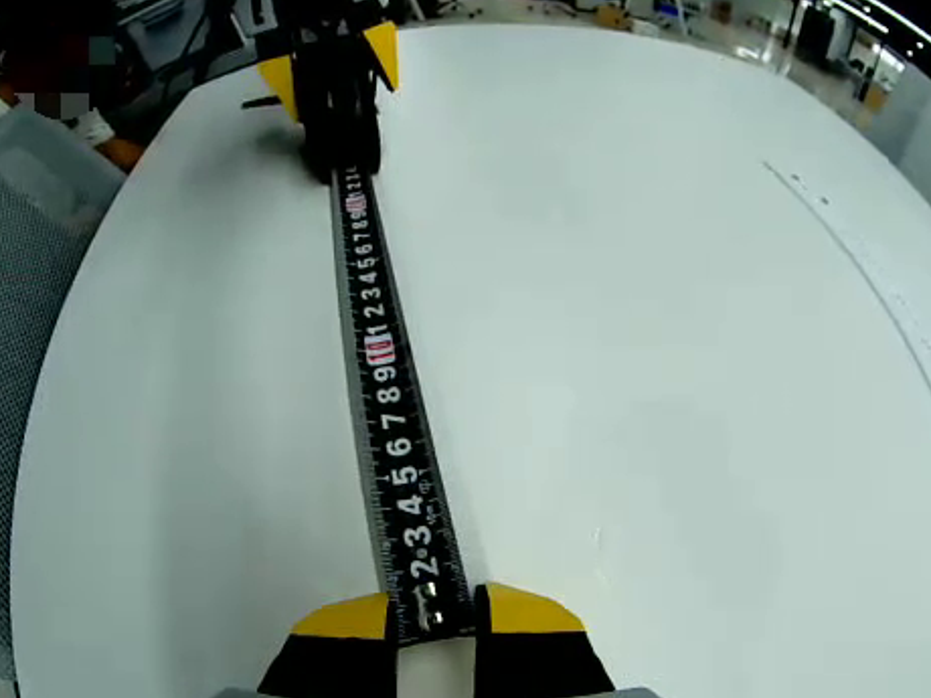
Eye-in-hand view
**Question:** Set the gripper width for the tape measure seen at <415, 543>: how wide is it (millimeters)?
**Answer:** 25

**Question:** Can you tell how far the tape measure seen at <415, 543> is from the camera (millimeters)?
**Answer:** 121

